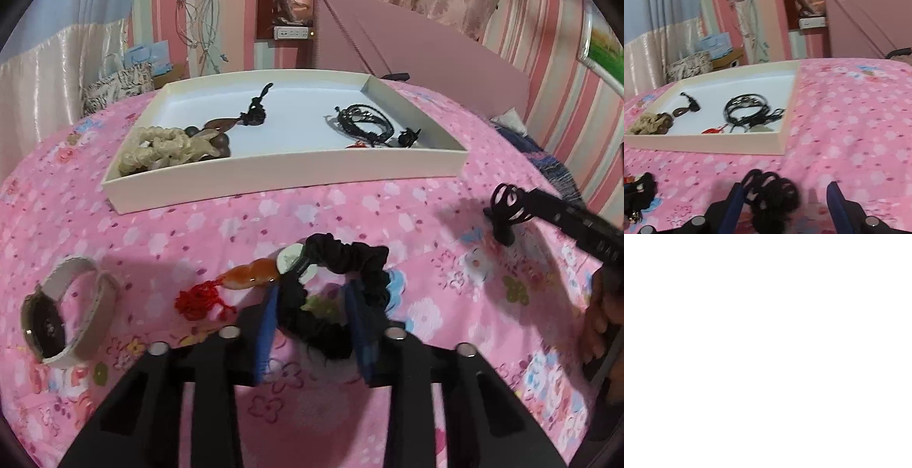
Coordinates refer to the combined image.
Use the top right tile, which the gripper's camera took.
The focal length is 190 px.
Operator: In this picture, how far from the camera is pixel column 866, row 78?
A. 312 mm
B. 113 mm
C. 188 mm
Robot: A. 312 mm
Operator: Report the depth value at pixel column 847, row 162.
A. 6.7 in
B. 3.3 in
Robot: A. 6.7 in
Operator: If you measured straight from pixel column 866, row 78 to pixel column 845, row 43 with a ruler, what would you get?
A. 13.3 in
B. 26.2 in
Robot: B. 26.2 in
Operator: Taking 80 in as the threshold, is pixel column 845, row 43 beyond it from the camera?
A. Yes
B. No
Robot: B. No
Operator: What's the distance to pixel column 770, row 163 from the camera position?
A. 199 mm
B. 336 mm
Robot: A. 199 mm
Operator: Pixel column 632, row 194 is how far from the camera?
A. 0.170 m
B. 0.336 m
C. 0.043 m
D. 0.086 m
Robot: A. 0.170 m
